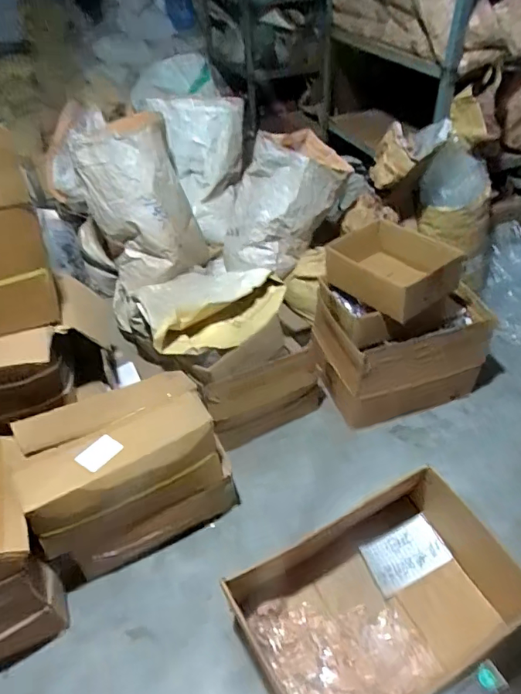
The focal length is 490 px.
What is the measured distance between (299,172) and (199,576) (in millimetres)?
1196

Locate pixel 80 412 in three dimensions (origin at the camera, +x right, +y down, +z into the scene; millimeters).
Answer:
(-456, 165, 1246)

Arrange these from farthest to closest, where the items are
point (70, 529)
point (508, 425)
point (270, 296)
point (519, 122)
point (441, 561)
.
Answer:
point (519, 122), point (508, 425), point (270, 296), point (441, 561), point (70, 529)

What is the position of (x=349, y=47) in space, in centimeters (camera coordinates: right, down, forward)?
(38.5, -129.2, 213.0)

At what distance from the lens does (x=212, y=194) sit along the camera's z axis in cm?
192.0

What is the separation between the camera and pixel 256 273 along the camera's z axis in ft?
4.972

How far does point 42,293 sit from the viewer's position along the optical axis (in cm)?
113.9

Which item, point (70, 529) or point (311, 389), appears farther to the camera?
point (311, 389)

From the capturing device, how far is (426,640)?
3.743ft

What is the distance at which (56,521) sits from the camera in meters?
1.055

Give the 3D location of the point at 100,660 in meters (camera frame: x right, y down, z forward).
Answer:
(-0.383, 0.749, 1.180)

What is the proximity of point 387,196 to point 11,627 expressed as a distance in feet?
5.052

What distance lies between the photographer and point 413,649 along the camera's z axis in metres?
1.122

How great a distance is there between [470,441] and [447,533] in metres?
0.445

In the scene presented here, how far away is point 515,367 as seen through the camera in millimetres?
1808

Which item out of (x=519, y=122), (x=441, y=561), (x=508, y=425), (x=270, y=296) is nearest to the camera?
(x=441, y=561)

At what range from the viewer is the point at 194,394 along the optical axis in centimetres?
127.1

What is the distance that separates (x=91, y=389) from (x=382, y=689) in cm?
102.9

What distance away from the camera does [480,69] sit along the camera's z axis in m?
1.652

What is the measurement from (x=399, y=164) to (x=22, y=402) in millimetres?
1268

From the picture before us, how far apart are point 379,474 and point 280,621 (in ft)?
1.751

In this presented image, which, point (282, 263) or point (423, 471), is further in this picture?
point (282, 263)

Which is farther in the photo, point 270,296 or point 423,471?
point 270,296
